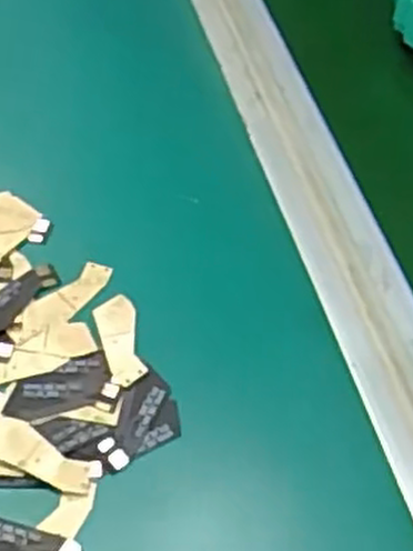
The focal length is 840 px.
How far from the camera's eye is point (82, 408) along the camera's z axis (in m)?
0.29

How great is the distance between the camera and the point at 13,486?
275mm

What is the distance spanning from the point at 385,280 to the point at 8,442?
0.496 ft

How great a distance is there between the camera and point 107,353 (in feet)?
0.99

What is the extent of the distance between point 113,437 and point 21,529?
0.129 feet

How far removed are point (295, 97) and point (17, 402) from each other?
188mm

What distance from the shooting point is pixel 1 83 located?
54.7 centimetres

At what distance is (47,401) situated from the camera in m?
0.29

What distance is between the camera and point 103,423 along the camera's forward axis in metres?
0.29

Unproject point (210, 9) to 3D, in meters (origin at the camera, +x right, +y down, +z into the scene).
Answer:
(0.002, -0.137, 0.427)

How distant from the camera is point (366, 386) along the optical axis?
11.93 inches

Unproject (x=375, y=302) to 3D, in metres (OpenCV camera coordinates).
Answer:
(0.065, 0.010, 0.321)

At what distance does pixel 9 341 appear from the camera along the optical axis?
0.30 meters

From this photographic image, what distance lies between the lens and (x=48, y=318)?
12.16 inches

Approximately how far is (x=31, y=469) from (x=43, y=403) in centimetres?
2.3

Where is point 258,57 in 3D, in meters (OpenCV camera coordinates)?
(0.025, -0.106, 0.401)

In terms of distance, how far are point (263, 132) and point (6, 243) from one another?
0.395 ft

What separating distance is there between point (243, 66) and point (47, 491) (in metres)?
0.22
